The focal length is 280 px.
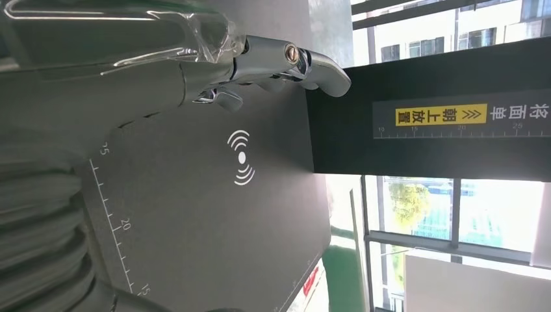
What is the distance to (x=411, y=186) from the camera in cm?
329.1

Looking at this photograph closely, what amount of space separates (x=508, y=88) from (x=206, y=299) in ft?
1.188

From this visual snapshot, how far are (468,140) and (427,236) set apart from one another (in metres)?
3.433

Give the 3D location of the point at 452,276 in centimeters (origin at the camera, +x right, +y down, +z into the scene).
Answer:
(179.0, 119.8, 281.1)

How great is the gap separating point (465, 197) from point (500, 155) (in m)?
3.180

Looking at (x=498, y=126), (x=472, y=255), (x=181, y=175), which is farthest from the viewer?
(x=472, y=255)

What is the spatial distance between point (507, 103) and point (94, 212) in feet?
1.259

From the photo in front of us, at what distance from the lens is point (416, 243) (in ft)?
10.392

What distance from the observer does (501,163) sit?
0.309 metres

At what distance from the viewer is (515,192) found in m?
2.695

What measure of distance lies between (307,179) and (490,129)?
227mm

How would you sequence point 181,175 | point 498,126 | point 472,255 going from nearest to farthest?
point 181,175 → point 498,126 → point 472,255

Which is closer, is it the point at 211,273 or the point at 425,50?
the point at 211,273

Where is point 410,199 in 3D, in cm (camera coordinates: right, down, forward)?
(160.2, 49.1, 331.4)

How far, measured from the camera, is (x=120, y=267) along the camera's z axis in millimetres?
175

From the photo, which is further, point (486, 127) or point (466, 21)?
point (466, 21)

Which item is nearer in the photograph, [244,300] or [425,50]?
[244,300]

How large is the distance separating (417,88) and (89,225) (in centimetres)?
34.6

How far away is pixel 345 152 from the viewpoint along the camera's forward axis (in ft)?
1.303

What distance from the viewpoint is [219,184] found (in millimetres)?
253

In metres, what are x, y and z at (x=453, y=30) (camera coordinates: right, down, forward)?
(1.871, -1.346, 2.915)

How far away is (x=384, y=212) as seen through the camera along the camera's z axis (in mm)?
3499

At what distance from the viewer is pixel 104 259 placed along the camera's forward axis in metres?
0.167
